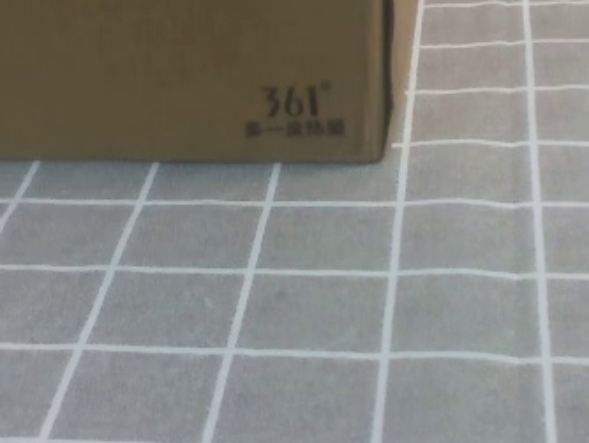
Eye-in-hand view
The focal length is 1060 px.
Prompt: Which is further into the scene, the spot at pixel [198, 436] or the spot at pixel [559, 207]?
Response: the spot at pixel [559, 207]

Prompt: Which is further into the scene, the spot at pixel [432, 32] or the spot at pixel [503, 295]?
Response: the spot at pixel [432, 32]

Prompt: Which is further into the scene, the spot at pixel [37, 265] or the spot at pixel [522, 360]?
Response: the spot at pixel [37, 265]

